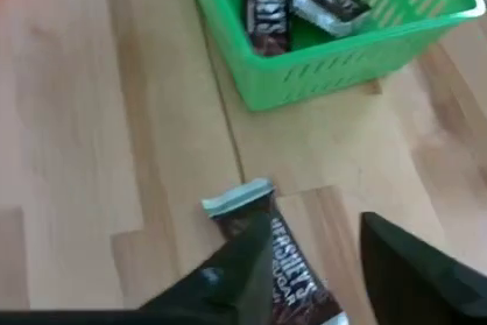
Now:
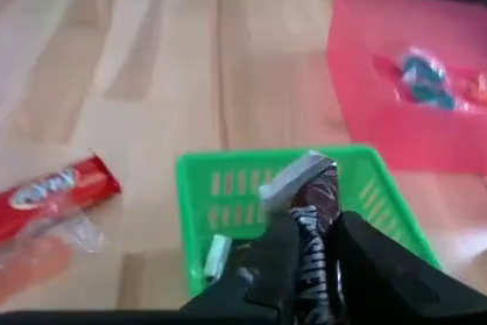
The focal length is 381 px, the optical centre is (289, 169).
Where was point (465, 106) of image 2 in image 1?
out of view
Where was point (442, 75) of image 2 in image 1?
out of view
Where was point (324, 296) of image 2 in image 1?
moved
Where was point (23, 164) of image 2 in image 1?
out of view
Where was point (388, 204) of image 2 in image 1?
out of view
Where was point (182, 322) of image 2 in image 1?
on the gripper
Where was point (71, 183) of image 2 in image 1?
out of view
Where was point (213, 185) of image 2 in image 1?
out of view
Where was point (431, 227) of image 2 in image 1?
out of view
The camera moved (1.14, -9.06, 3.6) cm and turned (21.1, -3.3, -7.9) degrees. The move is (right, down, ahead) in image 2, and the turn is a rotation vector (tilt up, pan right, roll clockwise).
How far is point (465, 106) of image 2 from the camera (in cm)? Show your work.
Same point in image 1: out of view, so can't triangulate
Depth: about 37.3 cm
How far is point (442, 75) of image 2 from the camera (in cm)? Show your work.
Same point in image 1: out of view, so can't triangulate
Depth: about 38.8 cm
